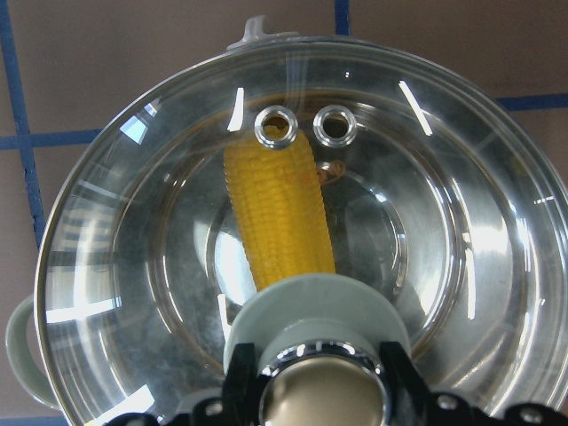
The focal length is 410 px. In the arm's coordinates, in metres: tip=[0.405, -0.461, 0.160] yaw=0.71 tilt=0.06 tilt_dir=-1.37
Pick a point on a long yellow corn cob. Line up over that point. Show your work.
Long yellow corn cob: at (272, 185)
Where the gripper would land: (317, 364)
Error right in the image ≈ -0.020 m
Error up in the image ≈ 0.064 m
Image right, in the arm's axes = (cos(yaw), sin(yaw)) = (cos(0.71), sin(0.71)) = (0.758, 0.652)
Image up, in the arm's axes = (-sin(yaw), cos(yaw)) = (-0.652, 0.758)
Move = error right * image right + error up * image up = -0.020 * (0.758, 0.652) + 0.064 * (-0.652, 0.758) = (-0.057, 0.035) m
New position = tip + move = (0.405, -0.461) + (-0.057, 0.035) = (0.348, -0.426) m
Distance to move = sqrt((-0.057)^2 + 0.035^2) = 0.067 m
Lined up before the move (within 0.02 m)? 0.067 >= 0.02, so no
